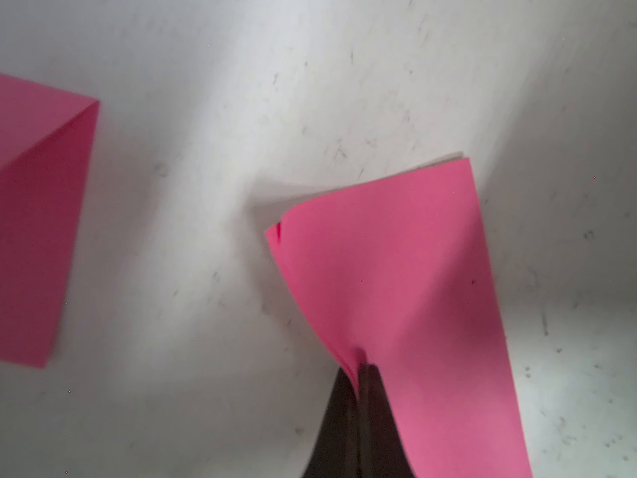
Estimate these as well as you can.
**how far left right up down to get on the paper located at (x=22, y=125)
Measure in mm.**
89 mm to the left; 73 mm up

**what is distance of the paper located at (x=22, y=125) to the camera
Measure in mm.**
76 mm

